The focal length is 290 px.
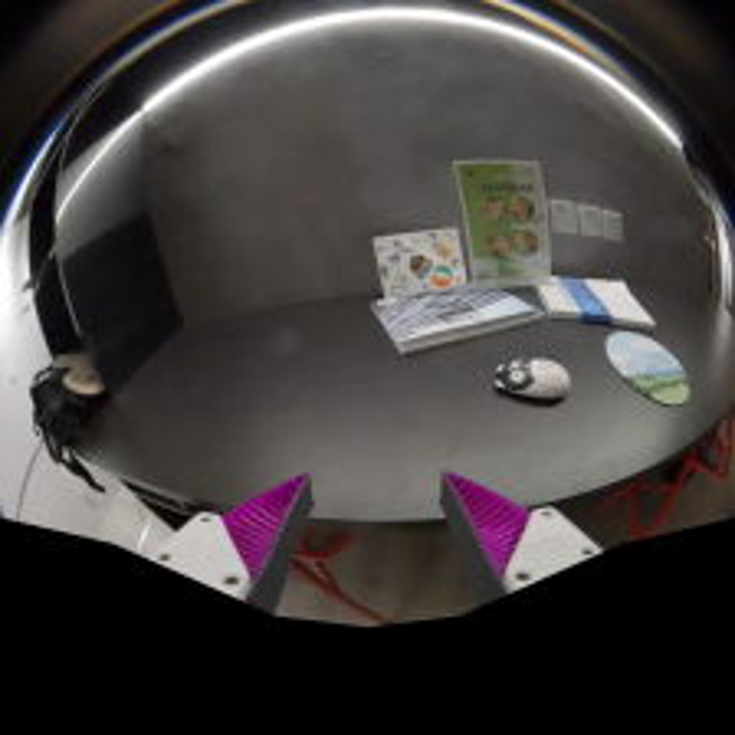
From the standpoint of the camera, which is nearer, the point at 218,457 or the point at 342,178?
the point at 218,457

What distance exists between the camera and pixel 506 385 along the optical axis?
334mm

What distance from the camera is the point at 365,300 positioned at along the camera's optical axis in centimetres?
70.9

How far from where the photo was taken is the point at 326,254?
2.304 feet

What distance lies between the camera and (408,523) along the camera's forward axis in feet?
0.759

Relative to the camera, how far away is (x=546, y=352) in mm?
399

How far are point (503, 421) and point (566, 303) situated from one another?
37.2 centimetres

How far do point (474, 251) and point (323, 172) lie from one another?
413mm

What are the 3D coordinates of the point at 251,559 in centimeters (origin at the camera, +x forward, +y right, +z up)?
(7.4, -4.0, -6.5)

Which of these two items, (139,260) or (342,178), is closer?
(342,178)

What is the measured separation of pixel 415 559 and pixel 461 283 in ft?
3.506

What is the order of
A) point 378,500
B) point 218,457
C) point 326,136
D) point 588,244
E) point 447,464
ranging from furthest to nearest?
point 588,244 > point 326,136 > point 218,457 > point 447,464 > point 378,500

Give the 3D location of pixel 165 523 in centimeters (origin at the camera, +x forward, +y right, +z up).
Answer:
(87.5, -90.1, -69.8)

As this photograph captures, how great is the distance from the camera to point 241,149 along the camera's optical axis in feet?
1.774

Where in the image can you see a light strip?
(296, 27)

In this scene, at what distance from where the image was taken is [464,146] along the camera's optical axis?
19.86 inches

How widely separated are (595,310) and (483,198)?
0.342 metres

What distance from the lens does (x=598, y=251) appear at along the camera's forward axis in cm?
57.5

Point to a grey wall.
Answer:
[329,165]
